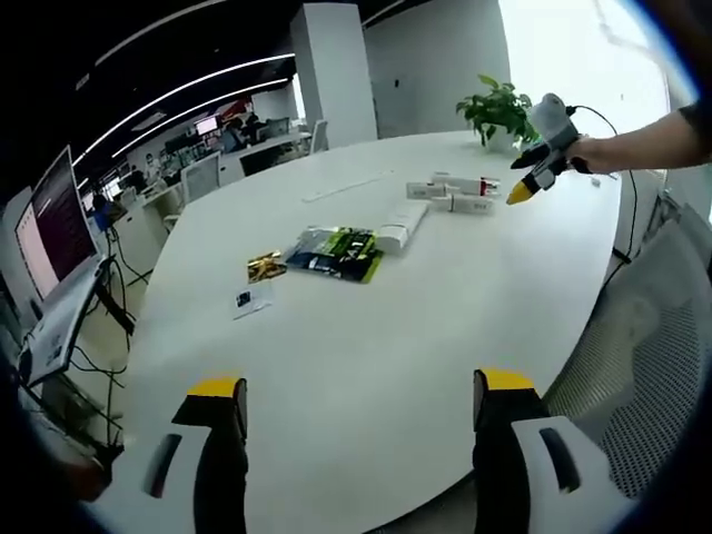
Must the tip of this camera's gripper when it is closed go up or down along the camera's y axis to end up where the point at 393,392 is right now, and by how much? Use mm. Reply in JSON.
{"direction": "down", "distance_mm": 61}

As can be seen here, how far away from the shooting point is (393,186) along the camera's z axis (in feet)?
1.823

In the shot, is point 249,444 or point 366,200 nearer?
point 249,444

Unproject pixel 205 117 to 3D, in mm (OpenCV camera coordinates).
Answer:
(-3484, -3354, 3614)

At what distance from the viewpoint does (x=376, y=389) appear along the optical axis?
0.628 ft

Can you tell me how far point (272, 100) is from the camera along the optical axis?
422.3 centimetres

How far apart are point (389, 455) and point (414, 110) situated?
3.624 m

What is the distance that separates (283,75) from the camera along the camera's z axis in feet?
13.100

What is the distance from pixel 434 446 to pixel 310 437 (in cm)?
10.4

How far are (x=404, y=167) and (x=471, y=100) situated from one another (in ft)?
1.813

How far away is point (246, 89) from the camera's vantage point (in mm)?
3794

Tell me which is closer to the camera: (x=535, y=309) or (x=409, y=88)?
(x=535, y=309)

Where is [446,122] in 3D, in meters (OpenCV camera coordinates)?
(1.101, -1.833, 2.450)

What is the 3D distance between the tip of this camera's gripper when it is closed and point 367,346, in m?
0.110

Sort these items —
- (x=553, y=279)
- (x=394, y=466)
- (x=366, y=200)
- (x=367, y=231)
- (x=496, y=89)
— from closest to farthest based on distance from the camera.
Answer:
1. (x=394, y=466)
2. (x=553, y=279)
3. (x=367, y=231)
4. (x=366, y=200)
5. (x=496, y=89)

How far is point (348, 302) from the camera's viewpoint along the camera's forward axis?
281 mm

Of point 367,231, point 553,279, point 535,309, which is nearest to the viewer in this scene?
point 535,309

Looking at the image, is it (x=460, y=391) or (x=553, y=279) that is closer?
(x=460, y=391)

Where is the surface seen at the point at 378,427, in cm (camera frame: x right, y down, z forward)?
(1.5, 13.4, 16.2)

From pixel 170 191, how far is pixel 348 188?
2.272m

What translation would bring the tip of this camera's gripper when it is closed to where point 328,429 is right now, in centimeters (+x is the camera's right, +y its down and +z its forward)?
(-2.5, 9.0, 4.1)

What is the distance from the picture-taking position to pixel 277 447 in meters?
0.151

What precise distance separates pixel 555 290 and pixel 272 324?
374mm

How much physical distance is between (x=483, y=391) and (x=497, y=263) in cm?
26.7

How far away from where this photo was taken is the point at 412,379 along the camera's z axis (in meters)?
0.194

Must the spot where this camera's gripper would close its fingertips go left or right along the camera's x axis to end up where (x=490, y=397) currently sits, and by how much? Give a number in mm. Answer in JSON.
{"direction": "right", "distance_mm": 55}

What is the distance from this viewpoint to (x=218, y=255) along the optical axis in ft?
1.384
